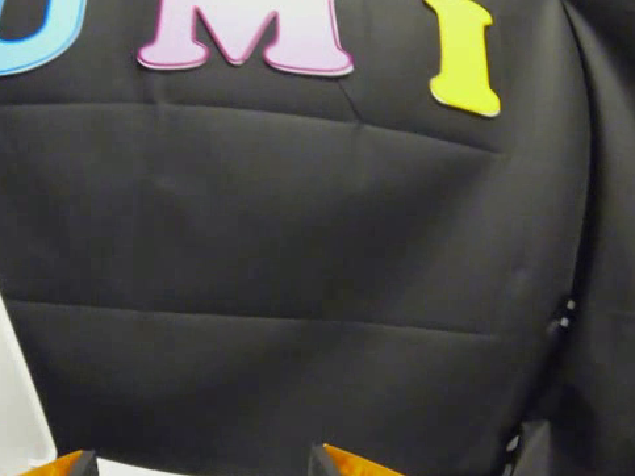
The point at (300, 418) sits 74 centimetres from the camera.
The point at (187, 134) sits 66 centimetres from the camera.
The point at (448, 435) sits 83 centimetres from the camera.
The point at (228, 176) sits 68 centimetres from the camera.
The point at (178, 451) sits 69 centimetres from the camera.
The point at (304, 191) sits 71 centimetres from the camera.
